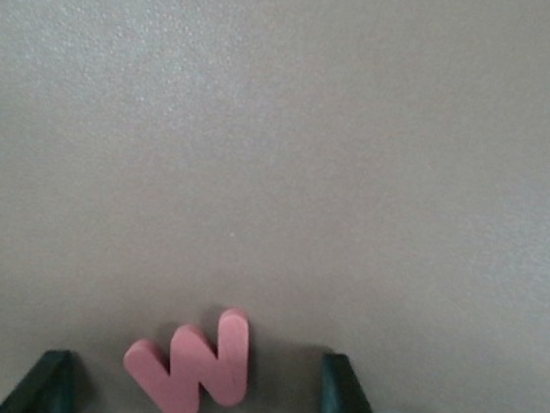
point x=469, y=226 range from camera ... 0.158 meters
depth reading for point x=549, y=271 ... 0.161 meters
measured depth of point x=517, y=338 ... 0.160 meters
real distance point x=527, y=104 to point x=260, y=179 ... 0.084 meters
camera depth of point x=173, y=189 ... 0.151 meters
range to point x=527, y=104 ... 0.160 meters
point x=414, y=0 camera range ... 0.156 meters
